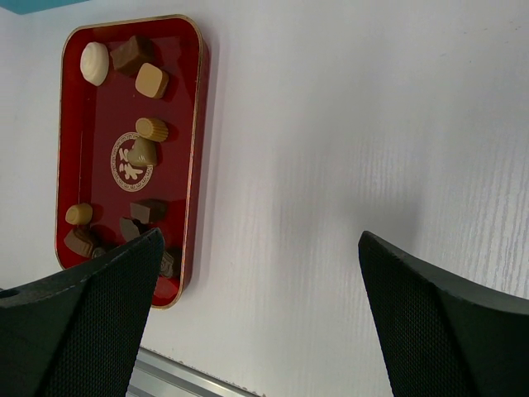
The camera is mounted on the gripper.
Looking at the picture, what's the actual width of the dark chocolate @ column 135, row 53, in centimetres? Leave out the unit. 2
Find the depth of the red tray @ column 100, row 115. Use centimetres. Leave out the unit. 31
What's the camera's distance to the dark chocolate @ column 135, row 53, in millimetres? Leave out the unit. 270
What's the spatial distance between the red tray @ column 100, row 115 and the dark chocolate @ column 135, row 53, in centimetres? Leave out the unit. 8
